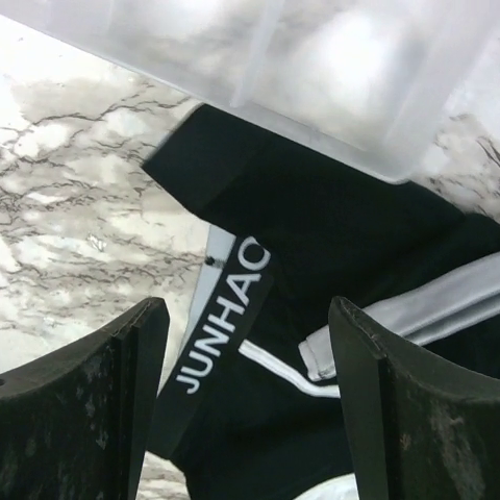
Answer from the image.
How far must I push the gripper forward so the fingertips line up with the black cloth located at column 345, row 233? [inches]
2.5
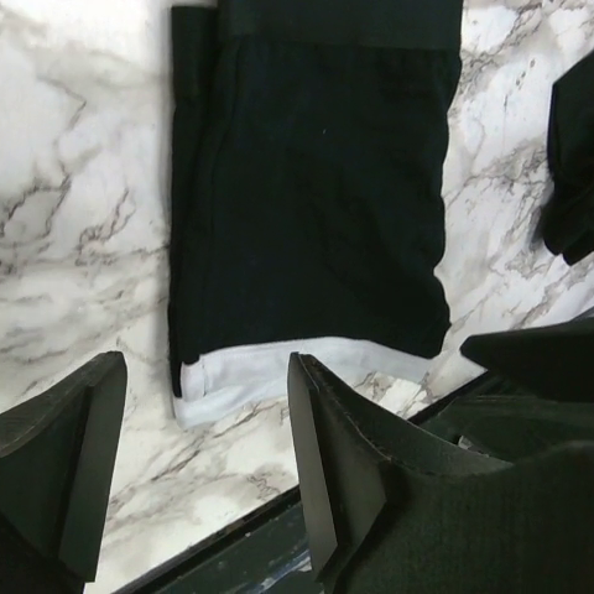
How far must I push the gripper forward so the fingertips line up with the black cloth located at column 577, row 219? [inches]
9.2
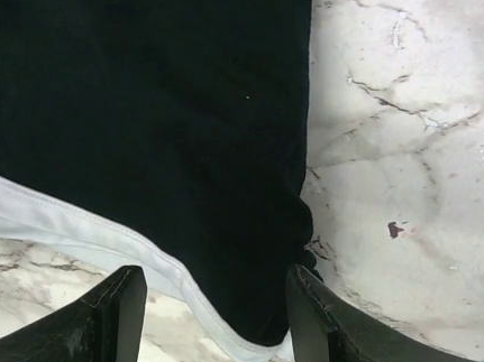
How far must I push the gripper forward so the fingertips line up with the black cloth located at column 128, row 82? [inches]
2.5
